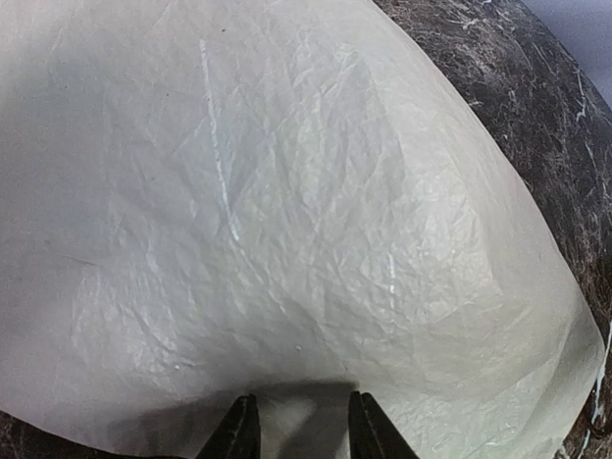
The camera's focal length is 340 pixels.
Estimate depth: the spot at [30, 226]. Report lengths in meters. The depth is 0.085 meters.
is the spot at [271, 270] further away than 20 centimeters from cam no
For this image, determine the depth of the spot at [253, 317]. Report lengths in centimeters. 9.6 centimeters, roughly.
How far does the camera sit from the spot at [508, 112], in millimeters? It's about 197 millimeters away.
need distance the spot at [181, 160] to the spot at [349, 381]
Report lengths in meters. Close to 0.089 meters.
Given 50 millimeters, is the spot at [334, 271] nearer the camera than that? no
